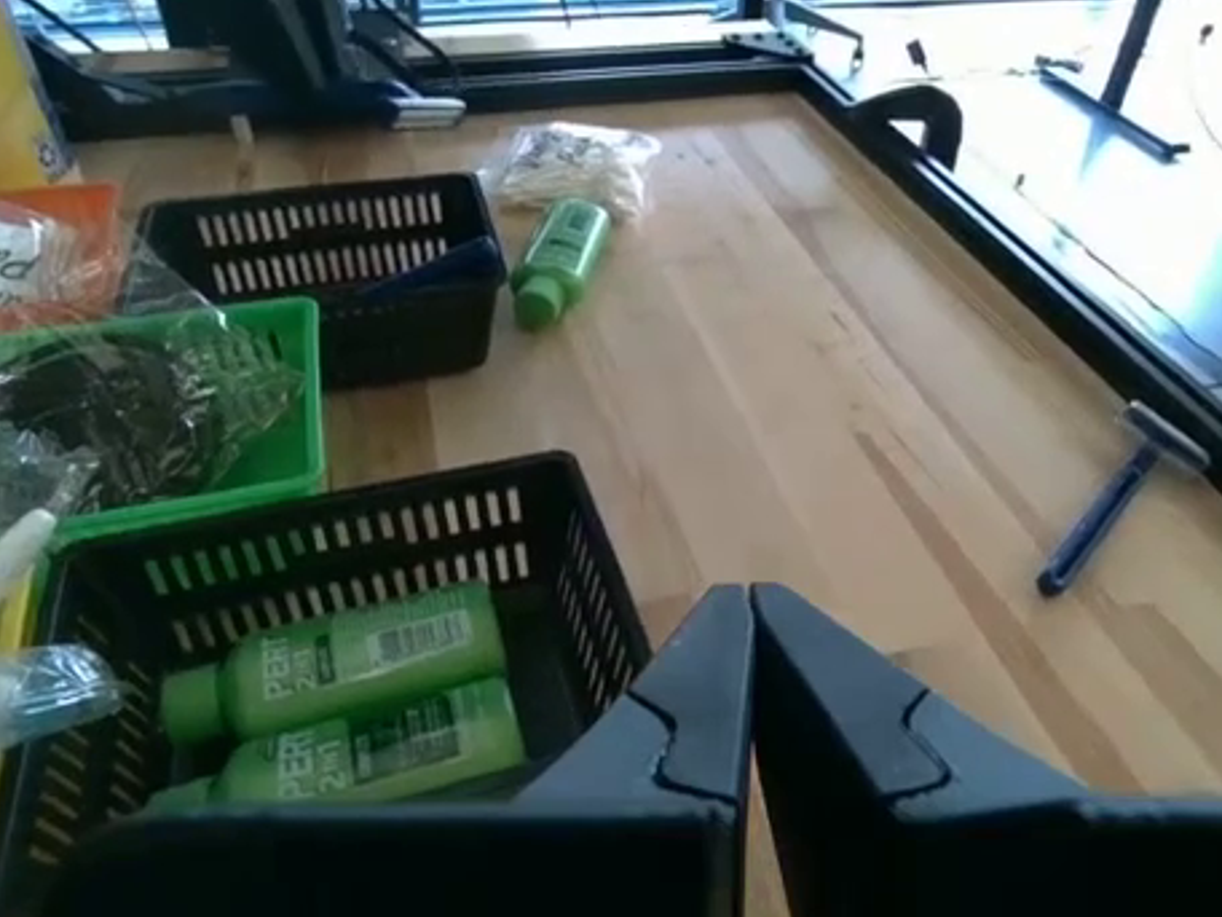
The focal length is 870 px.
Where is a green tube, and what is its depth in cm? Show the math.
Position in the image: (352, 760)
Endpoints: (177, 809), (516, 719)
Span in pixels = sqrt((516 - 177)**2 + (809 - 719)**2) = 351 px
True span ~ 9.0 cm
Distance from the camera = focal length * true span / span in pixels = 870 * 9.0 / 351 = 22.3 cm
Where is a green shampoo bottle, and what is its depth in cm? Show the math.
Position in the image: (352, 663)
Endpoints: (161, 709), (498, 629)
Span in pixels = sqrt((498 - 161)**2 + (709 - 629)**2) = 346 px
True span ~ 9.9 cm
Distance from the camera = focal length * true span / span in pixels = 870 * 9.9 / 346 = 24.9 cm
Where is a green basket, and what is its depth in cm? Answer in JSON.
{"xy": [288, 328], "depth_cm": 34.2}
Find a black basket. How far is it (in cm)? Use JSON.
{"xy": [312, 239], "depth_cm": 43.4}
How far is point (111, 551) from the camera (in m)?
0.250
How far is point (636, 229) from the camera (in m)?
0.519
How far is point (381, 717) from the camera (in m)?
0.248
